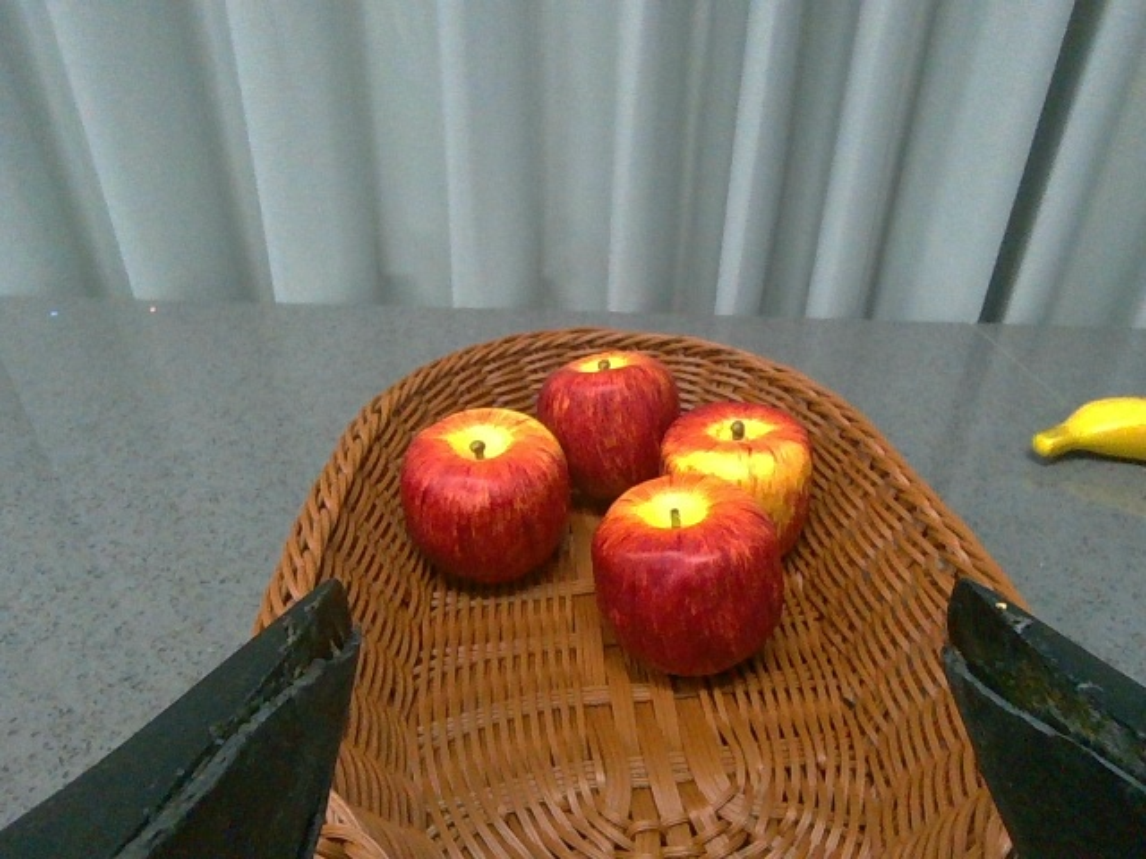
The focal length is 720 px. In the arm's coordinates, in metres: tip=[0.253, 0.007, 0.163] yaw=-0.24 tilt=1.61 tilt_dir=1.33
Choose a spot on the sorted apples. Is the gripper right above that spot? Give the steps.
Sorted apples: at (686, 569)
Spot straight below the gripper: below the image
Offset right in the image ≈ 0.031 m
Offset up in the image ≈ 0.112 m
Image right, in the arm's axes = (cos(yaw), sin(yaw)) = (cos(-0.24), sin(-0.24)) = (0.971, -0.238)
Image up, in the arm's axes = (-sin(yaw), cos(yaw)) = (0.238, 0.971)
Move = offset right * image right + offset up * image up = 0.031 * (0.971, -0.238) + 0.112 * (0.238, 0.971) = (0.057, 0.101) m
Target = tip + move = (0.253, 0.007) + (0.057, 0.101) = (0.310, 0.108) m
Length of the move = sqrt(0.057^2 + 0.101^2) = 0.116 m
Lined up (within 0.02 m)? 0.116 >= 0.02, so no
